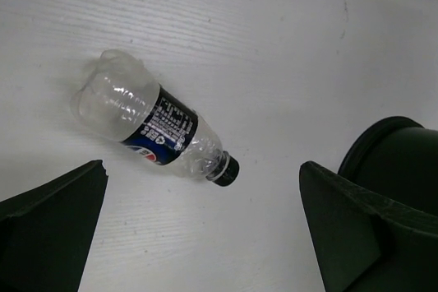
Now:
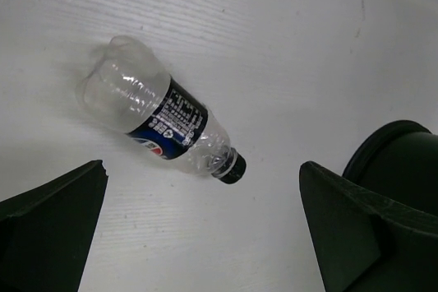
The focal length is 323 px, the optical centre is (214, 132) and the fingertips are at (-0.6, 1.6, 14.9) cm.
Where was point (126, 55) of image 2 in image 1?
[117, 68]
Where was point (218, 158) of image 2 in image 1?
[210, 161]
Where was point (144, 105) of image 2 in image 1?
[135, 114]
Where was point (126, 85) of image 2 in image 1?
[117, 95]
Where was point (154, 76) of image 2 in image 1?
[144, 86]
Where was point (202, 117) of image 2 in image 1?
[192, 122]
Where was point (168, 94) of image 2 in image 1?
[157, 102]
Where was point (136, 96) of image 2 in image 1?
[127, 106]
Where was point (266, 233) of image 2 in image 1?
[265, 233]
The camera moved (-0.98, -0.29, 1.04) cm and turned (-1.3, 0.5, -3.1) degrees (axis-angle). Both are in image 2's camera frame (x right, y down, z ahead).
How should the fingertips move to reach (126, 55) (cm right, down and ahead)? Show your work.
In image 1: (117, 68)
Lens distortion: small
Corrected for the turn = (117, 68) rotated by (1.3, -0.5, 3.1) degrees = (117, 55)
Parallax in x = 117 - 126 = -9 px, too small to triangulate
Estimated depth ~ 20.9 cm
Right of the camera = (x - centre x) * depth / focal length = (126 - 214) * 20.9 / 323 = -5.7 cm
Down from the camera = (y - centre y) * depth / focal length = (55 - 132) * 20.9 / 323 = -5.0 cm
From the fingertips = (right, down, depth) - fingertips = (-5.7, -5.0, 20.9) - (-0.6, 1.6, 14.9) = (-5.1, -6.6, 6.0) cm
Between the fingers? no
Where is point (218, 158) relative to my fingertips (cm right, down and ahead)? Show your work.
In image 1: (210, 161)
Lens distortion: small
Corrected for the turn = (210, 161) rotated by (1.3, -0.5, 3.1) degrees = (206, 153)
Parallax in x = 206 - 218 = -12 px
Pixels from centre = 206 - 214 = -8 px
Depth = (focal length * move right - pixels from centre * move ahead) / parallax = (323 * (-0.98) - (-8) * 1.04) / (-12) = (-316.54 - (-8.32)) / (-12) = -308.22 / (-12) = 25.7 cm
Right of the camera = (x - centre x) * depth / focal length = (218 - 214) * 25.7 / 323 = 0.3 cm
Down from the camera = (y - centre y) * depth / focal length = (158 - 132) * 25.7 / 323 = 2.1 cm
From the fingertips = (right, down, depth) - fingertips = (0.3, 2.1, 25.7) - (-0.6, 1.6, 14.9) = (0.9, 0.5, 10.8) cm
Between the fingers? no
